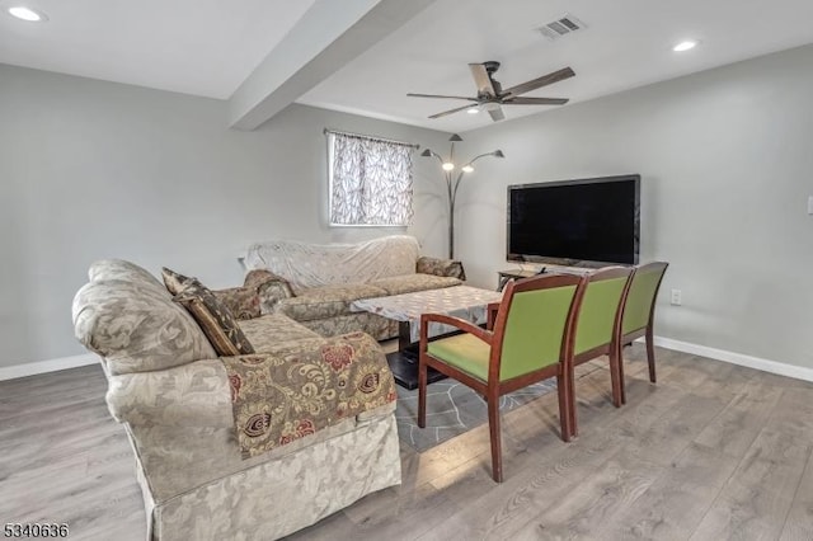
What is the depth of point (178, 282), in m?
2.104
